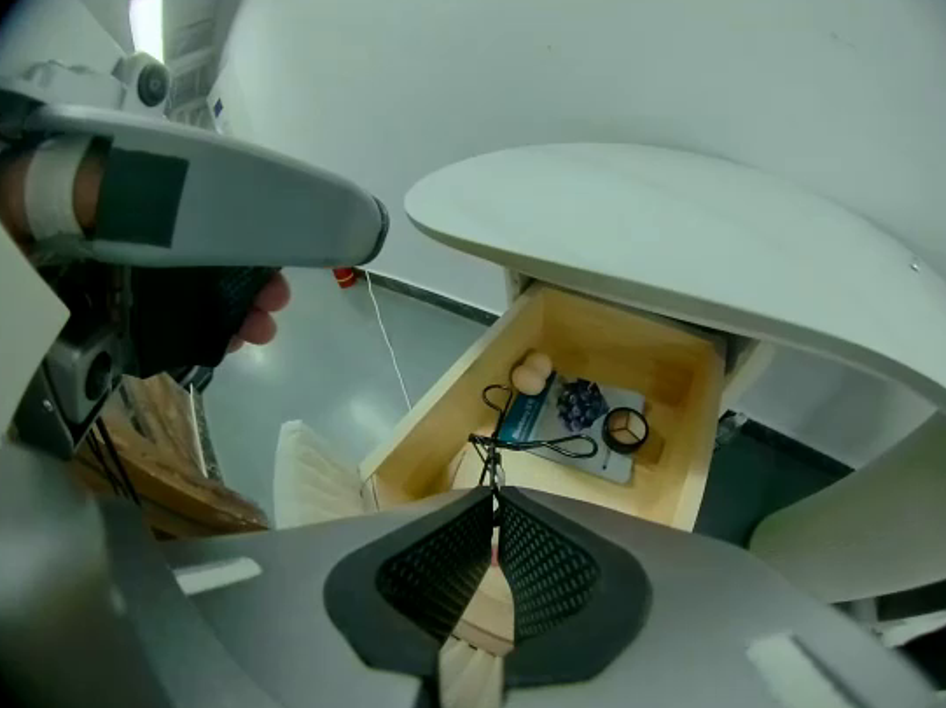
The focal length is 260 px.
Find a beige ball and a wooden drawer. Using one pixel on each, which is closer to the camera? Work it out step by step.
Beige ball: at (530, 374), depth ~ 31.3 cm
Wooden drawer: at (439, 397), depth ~ 22.1 cm
Comparison: 22.1 < 31.3
Closer to the camera: wooden drawer
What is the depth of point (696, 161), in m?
0.289
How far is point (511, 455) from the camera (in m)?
0.278
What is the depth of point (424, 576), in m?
0.062
